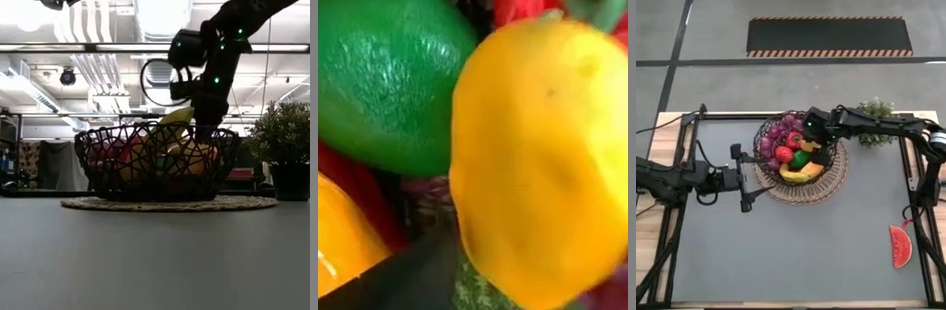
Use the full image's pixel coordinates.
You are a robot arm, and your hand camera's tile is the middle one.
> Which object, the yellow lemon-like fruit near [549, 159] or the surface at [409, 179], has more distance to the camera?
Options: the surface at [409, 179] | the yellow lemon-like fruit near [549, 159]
the surface at [409, 179]
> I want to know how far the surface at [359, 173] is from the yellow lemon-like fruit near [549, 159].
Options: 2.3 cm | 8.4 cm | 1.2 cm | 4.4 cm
8.4 cm
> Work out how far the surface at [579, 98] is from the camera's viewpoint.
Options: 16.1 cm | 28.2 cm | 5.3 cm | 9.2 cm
9.2 cm
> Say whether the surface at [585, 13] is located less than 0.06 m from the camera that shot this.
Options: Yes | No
No
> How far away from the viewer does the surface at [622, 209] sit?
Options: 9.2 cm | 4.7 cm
9.2 cm
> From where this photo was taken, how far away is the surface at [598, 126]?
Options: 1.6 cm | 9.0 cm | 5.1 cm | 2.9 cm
9.0 cm
